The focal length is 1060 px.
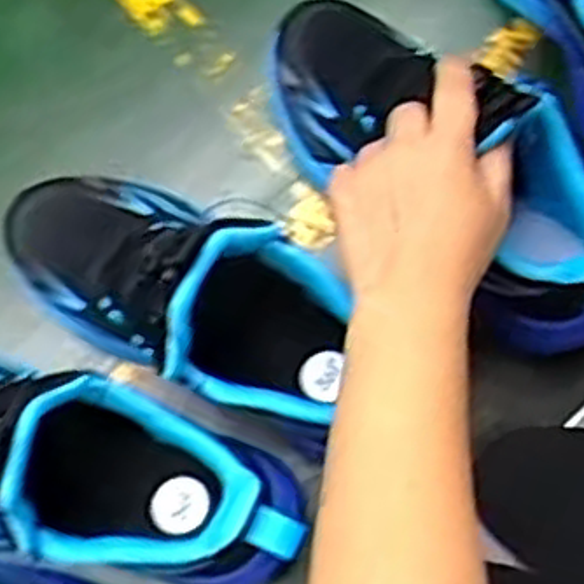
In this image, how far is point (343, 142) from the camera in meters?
0.58

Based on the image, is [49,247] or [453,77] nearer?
[453,77]

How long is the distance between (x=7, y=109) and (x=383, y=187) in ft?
0.97

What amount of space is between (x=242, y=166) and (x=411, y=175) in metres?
0.19

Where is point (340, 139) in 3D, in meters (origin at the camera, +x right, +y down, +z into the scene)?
(0.026, -0.084, 0.577)

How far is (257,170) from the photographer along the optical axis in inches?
24.81

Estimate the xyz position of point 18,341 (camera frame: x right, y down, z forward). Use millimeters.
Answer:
(-154, 27, 611)

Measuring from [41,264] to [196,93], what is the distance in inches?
5.84

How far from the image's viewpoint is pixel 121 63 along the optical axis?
2.151ft

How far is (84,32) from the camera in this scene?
0.66 m

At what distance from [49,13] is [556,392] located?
386mm

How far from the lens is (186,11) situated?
654 mm

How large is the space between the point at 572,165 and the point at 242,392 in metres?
0.19

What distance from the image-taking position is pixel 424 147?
47.3cm

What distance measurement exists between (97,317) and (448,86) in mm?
215

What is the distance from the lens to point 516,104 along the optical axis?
0.48 metres

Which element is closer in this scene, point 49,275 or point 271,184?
point 49,275

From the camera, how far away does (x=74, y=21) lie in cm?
66.4

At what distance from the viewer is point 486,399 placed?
593 millimetres

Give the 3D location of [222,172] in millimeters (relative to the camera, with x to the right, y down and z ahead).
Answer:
(-41, -71, 631)

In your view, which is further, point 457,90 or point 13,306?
point 13,306

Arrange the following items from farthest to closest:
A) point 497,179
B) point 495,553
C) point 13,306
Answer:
1. point 13,306
2. point 495,553
3. point 497,179

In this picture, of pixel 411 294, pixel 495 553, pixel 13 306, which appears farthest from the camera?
pixel 13 306
